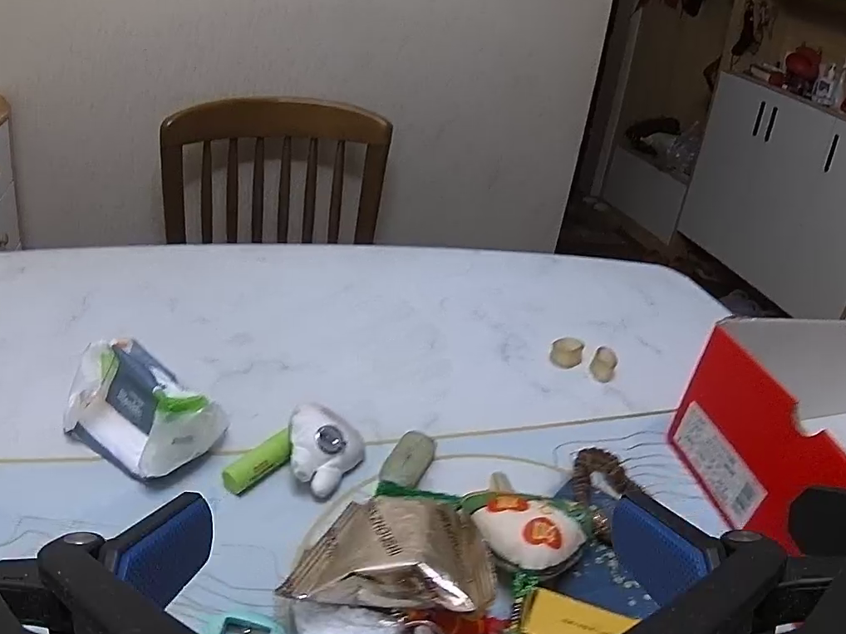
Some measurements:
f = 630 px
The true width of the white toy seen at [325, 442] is 5 cm.
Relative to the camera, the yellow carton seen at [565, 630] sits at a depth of 28 cm.
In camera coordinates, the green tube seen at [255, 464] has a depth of 37 cm.
